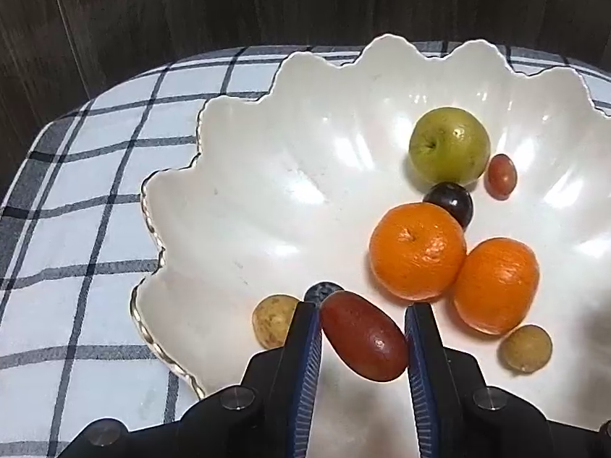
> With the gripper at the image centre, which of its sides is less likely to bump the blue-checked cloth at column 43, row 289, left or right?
right
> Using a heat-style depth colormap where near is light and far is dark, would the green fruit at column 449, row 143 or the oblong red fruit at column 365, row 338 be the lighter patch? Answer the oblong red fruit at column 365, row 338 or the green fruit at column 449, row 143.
the oblong red fruit
